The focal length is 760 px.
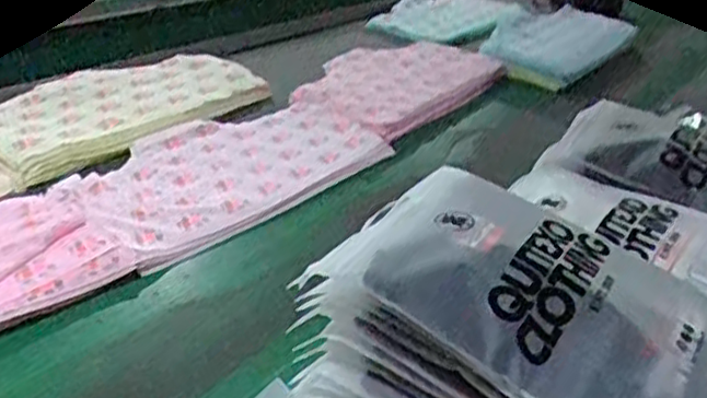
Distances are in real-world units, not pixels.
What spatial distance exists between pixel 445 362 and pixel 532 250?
12.5cm

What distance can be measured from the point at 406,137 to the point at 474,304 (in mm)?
754

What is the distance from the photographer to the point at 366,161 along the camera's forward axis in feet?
4.114

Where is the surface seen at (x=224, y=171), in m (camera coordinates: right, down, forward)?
(-0.194, -0.042, 1.142)

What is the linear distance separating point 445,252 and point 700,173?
0.470 meters

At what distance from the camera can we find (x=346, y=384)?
0.670 meters

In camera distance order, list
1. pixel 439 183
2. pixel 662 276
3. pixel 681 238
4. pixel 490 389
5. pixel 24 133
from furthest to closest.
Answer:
pixel 24 133 > pixel 681 238 > pixel 439 183 > pixel 662 276 > pixel 490 389

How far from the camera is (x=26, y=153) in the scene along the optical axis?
44.37 inches

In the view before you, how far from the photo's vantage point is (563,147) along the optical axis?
102.1 centimetres

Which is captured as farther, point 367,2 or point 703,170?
point 367,2

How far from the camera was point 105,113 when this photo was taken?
1.262 m

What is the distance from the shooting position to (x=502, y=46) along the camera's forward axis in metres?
1.882

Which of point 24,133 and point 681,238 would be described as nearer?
point 681,238

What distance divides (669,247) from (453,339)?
1.145ft

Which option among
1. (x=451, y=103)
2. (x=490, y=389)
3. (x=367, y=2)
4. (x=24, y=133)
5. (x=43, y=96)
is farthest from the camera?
(x=367, y=2)

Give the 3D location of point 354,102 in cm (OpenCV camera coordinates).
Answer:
(0.1, -17.6, 137.2)

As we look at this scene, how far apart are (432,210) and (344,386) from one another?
0.176 meters

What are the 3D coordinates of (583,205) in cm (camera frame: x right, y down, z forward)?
(27.4, 0.7, 89.8)

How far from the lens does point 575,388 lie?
0.559 m

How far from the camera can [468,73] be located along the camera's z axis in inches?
61.10

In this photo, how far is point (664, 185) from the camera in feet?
3.044

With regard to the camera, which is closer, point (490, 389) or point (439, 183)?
point (490, 389)

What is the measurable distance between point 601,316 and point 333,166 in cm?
66.7
